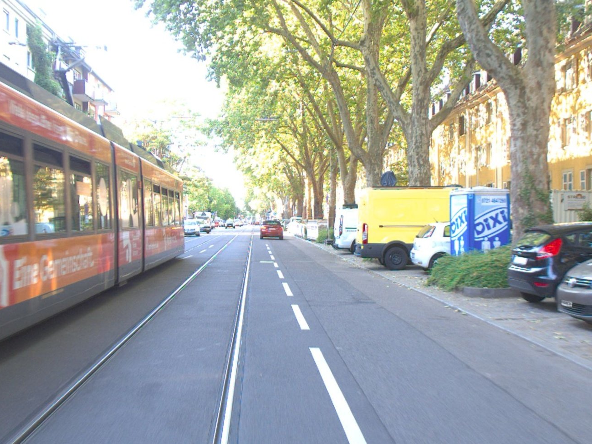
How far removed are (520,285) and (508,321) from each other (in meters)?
1.73

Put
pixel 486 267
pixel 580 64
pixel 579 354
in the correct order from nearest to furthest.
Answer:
pixel 579 354 < pixel 486 267 < pixel 580 64

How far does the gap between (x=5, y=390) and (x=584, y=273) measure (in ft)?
26.2

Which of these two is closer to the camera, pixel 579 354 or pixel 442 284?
pixel 579 354

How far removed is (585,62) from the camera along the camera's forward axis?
127 feet

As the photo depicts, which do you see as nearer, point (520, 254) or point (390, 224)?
point (520, 254)

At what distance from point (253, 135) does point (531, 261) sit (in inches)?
2116

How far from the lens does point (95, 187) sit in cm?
1226

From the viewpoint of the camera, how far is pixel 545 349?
934cm

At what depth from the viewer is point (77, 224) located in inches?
426

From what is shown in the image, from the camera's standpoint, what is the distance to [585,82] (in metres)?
38.8

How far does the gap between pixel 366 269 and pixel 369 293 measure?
8135mm

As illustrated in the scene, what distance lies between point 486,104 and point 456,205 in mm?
37958

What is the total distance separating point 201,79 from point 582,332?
31.9m

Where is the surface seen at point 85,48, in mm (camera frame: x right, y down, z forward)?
(-4880, -3833, 16885)

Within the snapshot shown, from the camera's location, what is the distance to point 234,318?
1180 centimetres

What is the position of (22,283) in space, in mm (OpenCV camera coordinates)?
(-3081, 665, 8184)

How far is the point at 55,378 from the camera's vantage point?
7302mm

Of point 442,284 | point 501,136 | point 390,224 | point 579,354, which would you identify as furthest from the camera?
point 501,136

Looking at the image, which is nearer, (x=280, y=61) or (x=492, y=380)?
(x=492, y=380)

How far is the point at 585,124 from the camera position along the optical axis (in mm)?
38843

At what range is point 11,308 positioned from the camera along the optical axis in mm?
7815

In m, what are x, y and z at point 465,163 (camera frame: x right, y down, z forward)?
(13.84, -4.58, 60.59)
